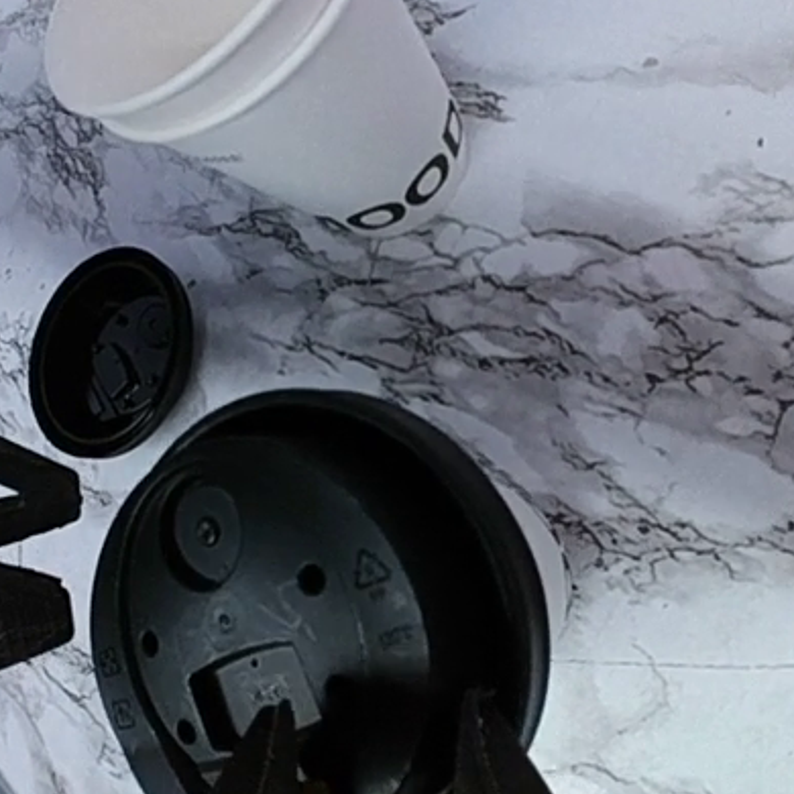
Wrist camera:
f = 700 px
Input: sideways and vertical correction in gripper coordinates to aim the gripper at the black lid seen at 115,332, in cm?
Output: Go 11.4 cm to the left and 2.6 cm down.
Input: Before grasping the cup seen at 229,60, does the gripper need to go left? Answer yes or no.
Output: Yes.
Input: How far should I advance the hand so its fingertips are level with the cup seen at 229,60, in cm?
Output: Roughly 8.4 cm ahead of the tips.
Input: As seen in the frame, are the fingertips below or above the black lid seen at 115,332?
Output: The fingertips appear below the black lid seen at 115,332 in the frame.
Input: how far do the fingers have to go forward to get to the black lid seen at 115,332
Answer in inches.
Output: Roughly 8.7 in.
